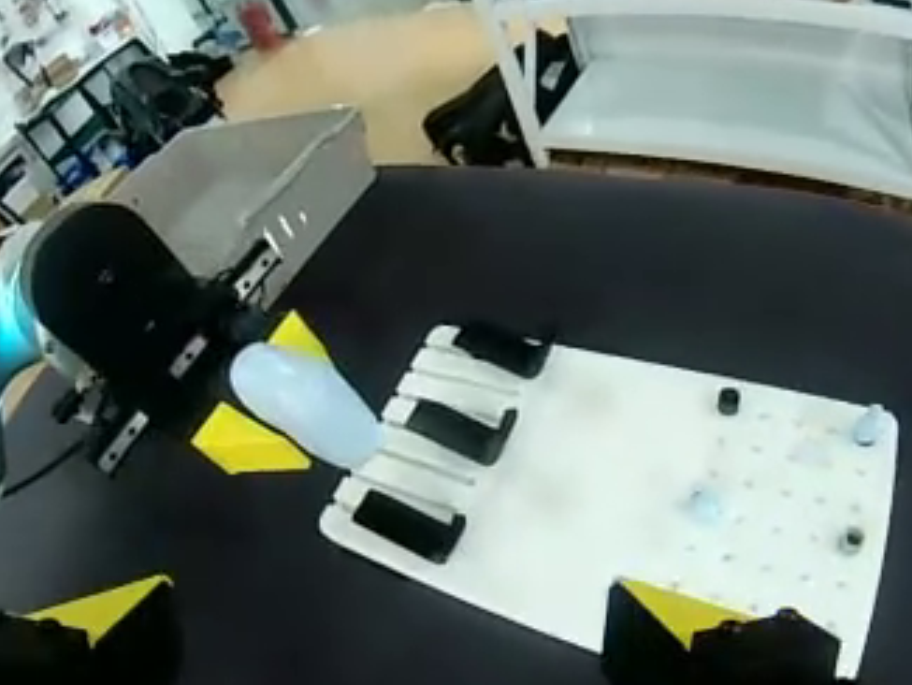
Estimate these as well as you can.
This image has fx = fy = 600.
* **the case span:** 5.7 cm
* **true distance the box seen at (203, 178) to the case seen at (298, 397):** 64.2 cm
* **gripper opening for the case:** 2.8 cm
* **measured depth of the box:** 71.9 cm
